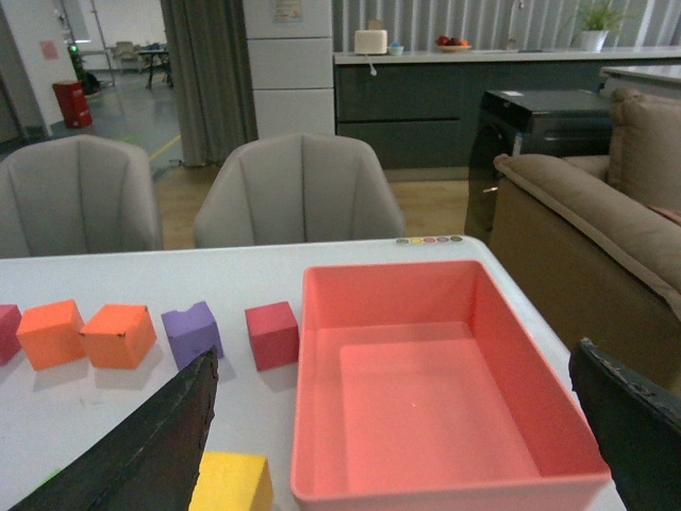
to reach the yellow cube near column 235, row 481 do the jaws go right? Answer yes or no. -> No
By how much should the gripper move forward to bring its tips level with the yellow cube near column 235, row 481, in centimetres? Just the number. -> 13.4
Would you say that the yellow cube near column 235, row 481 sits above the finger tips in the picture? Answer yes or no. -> No
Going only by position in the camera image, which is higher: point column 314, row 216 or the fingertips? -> Point column 314, row 216
